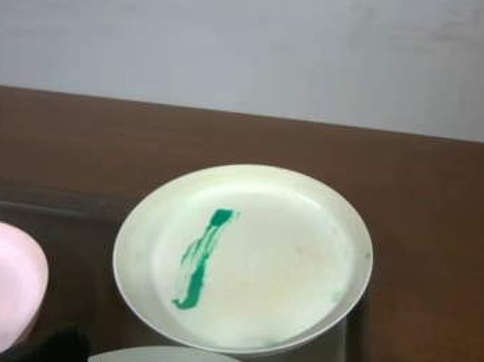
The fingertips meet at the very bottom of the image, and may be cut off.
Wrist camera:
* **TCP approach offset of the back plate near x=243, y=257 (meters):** 0.22
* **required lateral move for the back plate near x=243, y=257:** left
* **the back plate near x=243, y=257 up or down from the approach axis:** down
